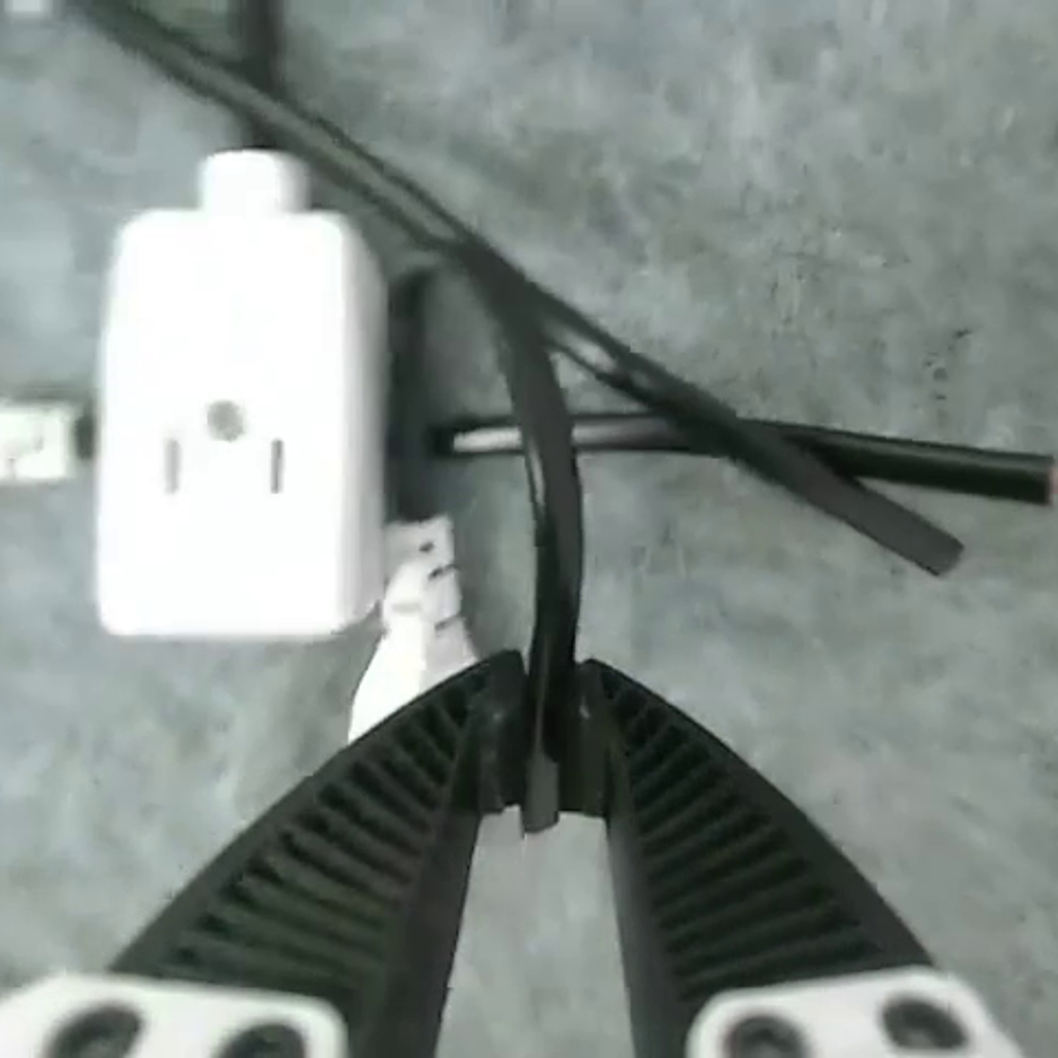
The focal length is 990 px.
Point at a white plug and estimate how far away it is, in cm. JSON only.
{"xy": [239, 527], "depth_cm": 11.9}
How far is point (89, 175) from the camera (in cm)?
13.1
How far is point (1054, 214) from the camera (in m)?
0.136
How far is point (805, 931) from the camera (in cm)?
8.6
